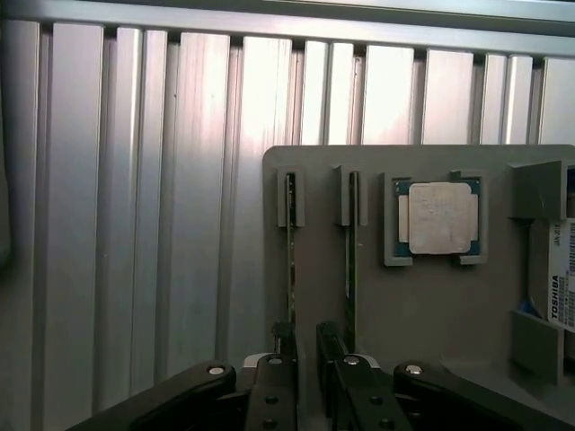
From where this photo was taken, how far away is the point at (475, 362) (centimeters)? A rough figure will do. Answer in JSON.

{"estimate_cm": 23}

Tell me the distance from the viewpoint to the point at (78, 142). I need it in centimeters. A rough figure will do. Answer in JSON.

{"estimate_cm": 22}

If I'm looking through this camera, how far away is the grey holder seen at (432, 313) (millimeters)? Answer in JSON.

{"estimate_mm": 228}

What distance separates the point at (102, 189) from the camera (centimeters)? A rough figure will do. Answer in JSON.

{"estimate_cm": 23}

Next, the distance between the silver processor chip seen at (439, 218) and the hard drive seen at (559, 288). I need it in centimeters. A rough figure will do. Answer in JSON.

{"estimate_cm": 7}

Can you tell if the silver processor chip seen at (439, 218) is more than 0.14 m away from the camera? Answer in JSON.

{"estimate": true}

